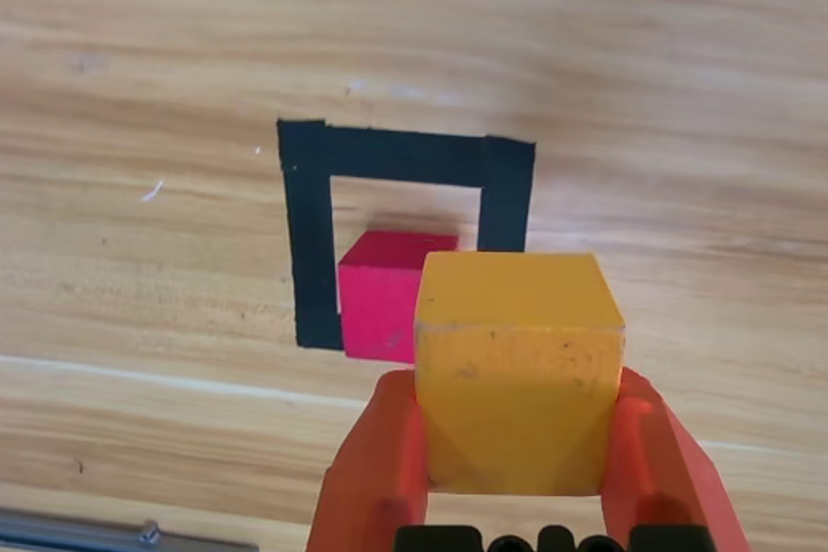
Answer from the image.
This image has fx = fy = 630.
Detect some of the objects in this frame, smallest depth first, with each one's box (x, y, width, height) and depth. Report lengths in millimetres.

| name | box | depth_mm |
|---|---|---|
| red cube | [338, 231, 120, 133] | 227 |
| black square tape outline | [278, 120, 256, 229] | 251 |

